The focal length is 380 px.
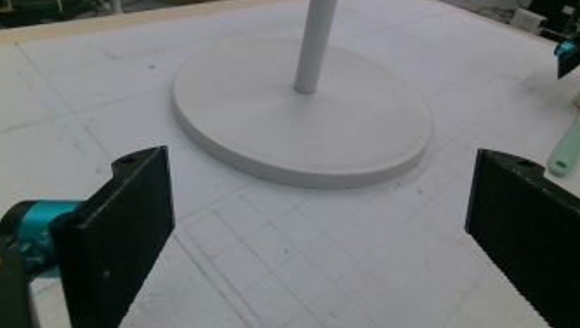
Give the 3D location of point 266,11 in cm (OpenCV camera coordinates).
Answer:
(-3.1, -19.8, 48.1)

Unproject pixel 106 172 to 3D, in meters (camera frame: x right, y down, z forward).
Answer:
(-0.109, 0.005, 0.221)

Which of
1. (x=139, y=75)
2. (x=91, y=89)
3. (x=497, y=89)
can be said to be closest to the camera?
(x=91, y=89)

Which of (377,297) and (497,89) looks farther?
(497,89)

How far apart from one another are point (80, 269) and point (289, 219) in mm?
155

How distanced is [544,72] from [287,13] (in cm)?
32.6

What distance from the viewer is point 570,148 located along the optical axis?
316 millimetres

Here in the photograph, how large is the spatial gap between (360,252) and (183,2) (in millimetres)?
2456

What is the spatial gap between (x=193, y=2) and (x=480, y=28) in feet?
6.893

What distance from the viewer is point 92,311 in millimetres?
67

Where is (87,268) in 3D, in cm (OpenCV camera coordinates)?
(-3.5, 1.8, 6.4)

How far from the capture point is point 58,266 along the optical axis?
0.064 m

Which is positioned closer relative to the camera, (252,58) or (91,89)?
(91,89)

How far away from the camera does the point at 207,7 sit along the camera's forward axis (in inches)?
18.13

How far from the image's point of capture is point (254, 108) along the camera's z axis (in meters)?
0.277

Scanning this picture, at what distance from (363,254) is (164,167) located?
0.444ft

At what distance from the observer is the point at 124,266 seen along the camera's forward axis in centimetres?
7.6

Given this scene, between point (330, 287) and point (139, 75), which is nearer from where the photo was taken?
point (330, 287)

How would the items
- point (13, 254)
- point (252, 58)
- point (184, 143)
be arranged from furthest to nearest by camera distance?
point (252, 58), point (184, 143), point (13, 254)

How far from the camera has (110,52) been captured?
1.101ft

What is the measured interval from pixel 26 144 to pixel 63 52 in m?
0.133

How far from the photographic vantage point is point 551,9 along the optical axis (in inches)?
103.70

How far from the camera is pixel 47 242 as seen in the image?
0.236 ft
